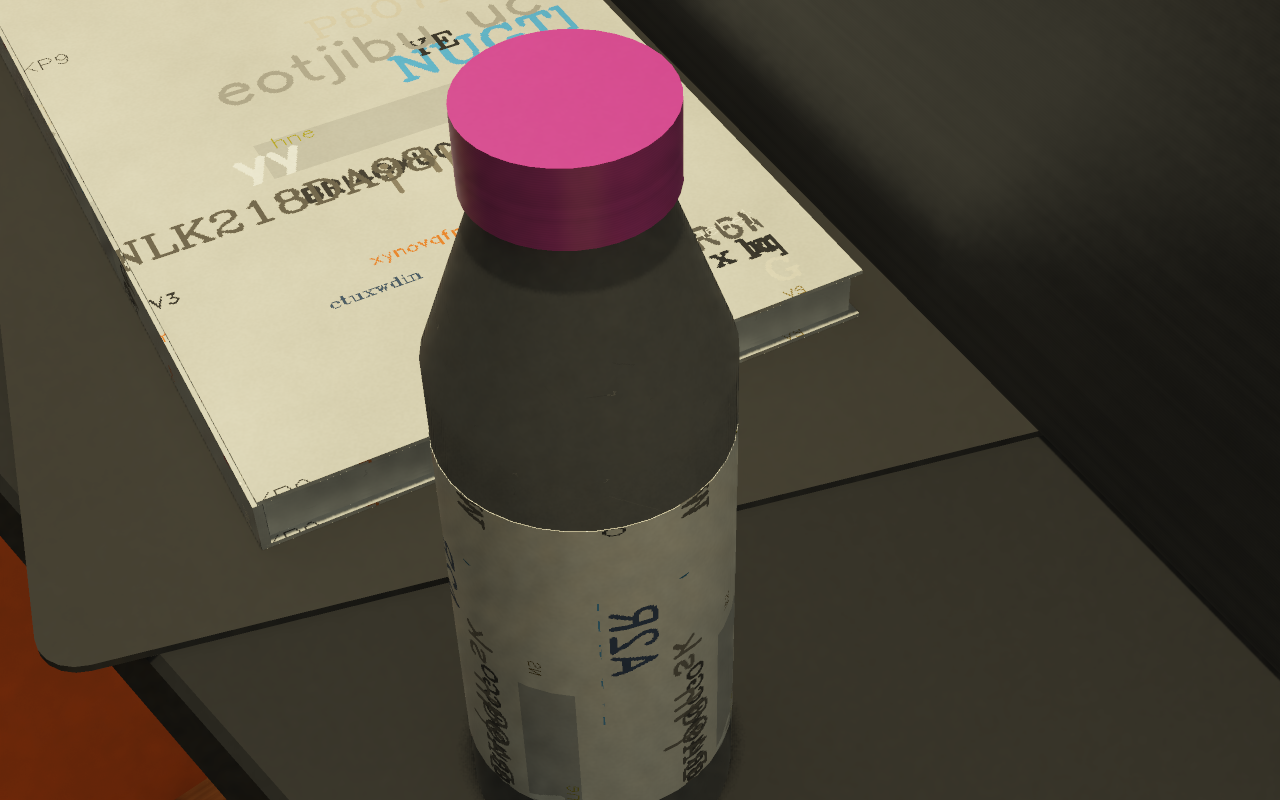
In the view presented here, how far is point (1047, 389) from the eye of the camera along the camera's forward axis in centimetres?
38.5

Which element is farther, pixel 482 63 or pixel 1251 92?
pixel 1251 92

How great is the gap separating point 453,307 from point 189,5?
0.863 feet

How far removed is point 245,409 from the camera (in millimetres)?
384

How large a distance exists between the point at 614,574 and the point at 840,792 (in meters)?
0.084

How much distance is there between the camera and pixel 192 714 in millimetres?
354

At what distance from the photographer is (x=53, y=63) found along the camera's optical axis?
0.472 meters

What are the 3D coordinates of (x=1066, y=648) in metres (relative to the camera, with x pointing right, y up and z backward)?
(0.079, -0.046, -0.356)

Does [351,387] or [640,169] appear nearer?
[640,169]

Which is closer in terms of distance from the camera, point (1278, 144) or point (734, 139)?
point (1278, 144)

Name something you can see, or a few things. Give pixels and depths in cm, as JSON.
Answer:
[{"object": "bottle", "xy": [584, 430], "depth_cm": 25.5}]

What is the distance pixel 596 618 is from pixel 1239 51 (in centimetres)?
13.3

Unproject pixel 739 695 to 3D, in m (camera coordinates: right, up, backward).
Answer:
(0.018, -0.054, -0.350)

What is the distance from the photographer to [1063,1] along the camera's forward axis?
1.098ft

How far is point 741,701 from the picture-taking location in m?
0.349

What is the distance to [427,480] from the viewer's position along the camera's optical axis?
0.386 meters

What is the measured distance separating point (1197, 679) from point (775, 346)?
0.114 metres

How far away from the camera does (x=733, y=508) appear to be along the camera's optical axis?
28.8cm
